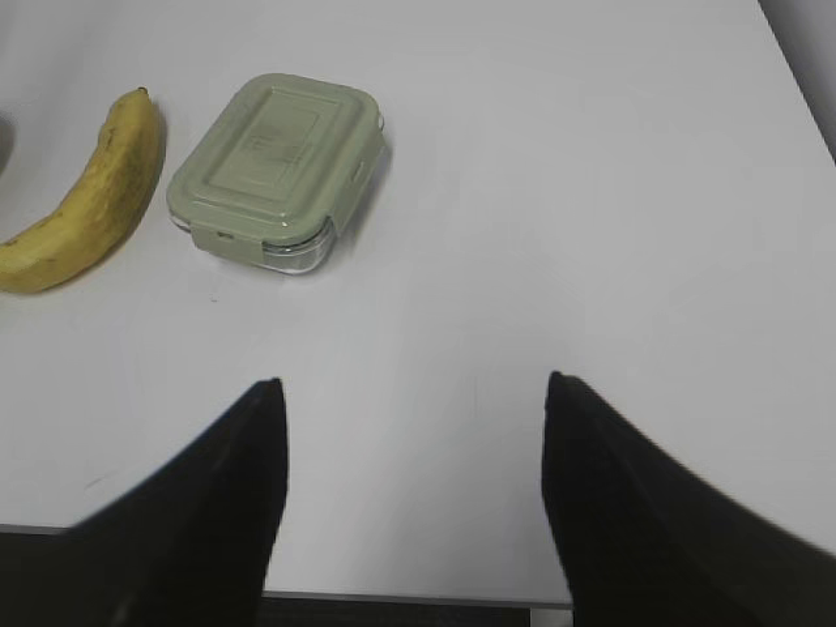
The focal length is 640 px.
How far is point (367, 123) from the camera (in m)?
0.421
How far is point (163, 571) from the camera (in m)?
0.064
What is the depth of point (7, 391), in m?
0.377
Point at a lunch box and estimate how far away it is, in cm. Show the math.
Pixel: (278, 173)
Edge pixels: (213, 123), (352, 217)
Size in pixels = √((352 - 213)² + (217 - 123)²) = 168 px
True size ≈ 11.1 cm
Distance from the camera = focal length × true size / size in pixels = 640 × 11.1 / 168 = 42.3 cm
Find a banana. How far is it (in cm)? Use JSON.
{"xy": [90, 196], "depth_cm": 41.0}
